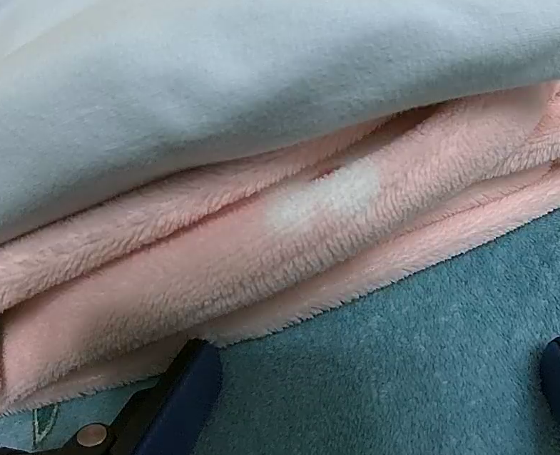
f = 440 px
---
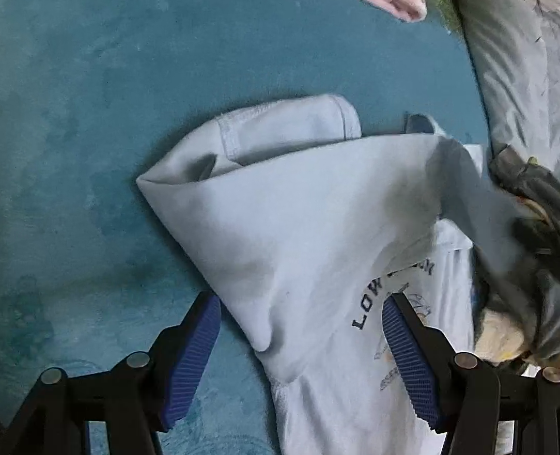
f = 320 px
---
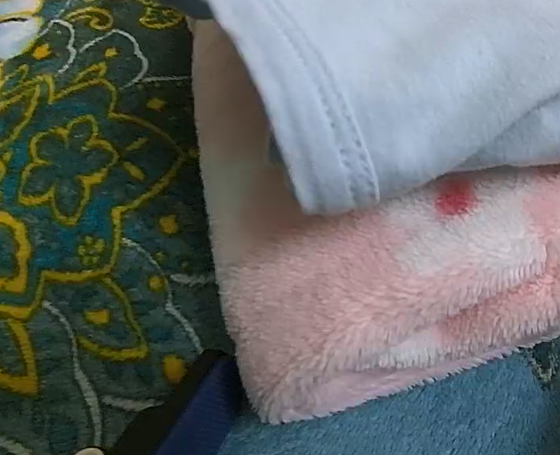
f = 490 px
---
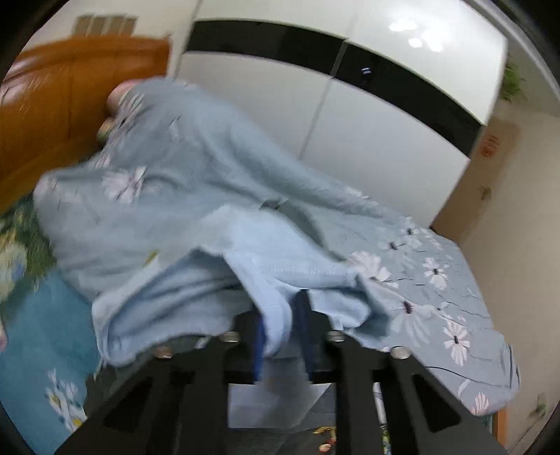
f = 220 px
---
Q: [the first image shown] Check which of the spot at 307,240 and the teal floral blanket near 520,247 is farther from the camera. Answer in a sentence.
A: When the spot at 307,240 and the teal floral blanket near 520,247 are compared by camera distance, the farther is the teal floral blanket near 520,247.
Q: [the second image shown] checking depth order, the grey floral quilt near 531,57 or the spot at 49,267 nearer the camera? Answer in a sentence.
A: Between the grey floral quilt near 531,57 and the spot at 49,267, the lens is nearest to the spot at 49,267.
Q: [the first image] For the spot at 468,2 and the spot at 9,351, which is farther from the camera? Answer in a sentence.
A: Between the spot at 9,351 and the spot at 468,2, the one that lies farther from the camera is the spot at 9,351.
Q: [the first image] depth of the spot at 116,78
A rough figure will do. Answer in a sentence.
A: Seen from the camera, the spot at 116,78 lies at a depth of 7 centimeters.
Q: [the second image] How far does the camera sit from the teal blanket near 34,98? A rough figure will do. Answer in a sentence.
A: The teal blanket near 34,98 is at a depth of 11 centimeters.
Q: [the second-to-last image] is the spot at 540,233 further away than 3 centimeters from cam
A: yep
